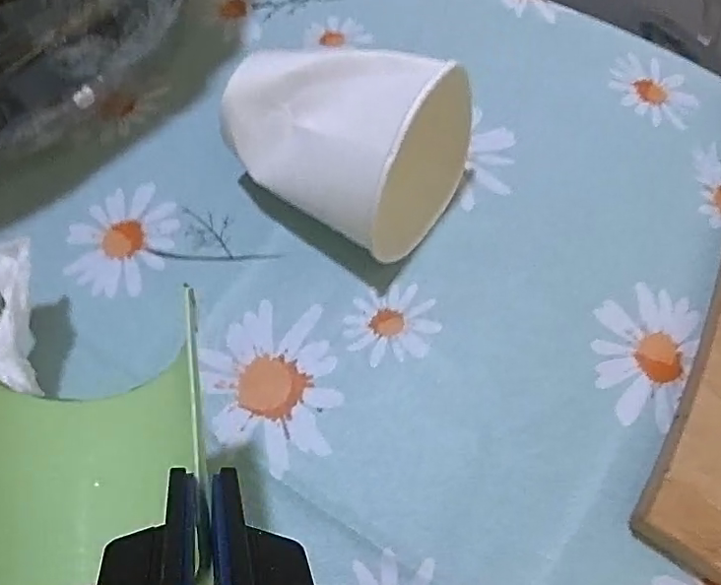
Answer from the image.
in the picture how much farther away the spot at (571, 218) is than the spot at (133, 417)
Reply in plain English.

From the viewpoint, the spot at (571, 218) is farther than the spot at (133, 417) by approximately 9.9 cm.

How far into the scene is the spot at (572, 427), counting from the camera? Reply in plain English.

Measured from the camera, the spot at (572, 427) is 21.9 cm away.

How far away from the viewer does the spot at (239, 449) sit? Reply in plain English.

The distance between the lens and the spot at (239, 449) is 22.2 cm.

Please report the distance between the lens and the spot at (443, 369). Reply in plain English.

The distance between the lens and the spot at (443, 369) is 23.3 cm.

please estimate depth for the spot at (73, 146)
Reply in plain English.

The spot at (73, 146) lies at roughly 30.5 cm from the camera.

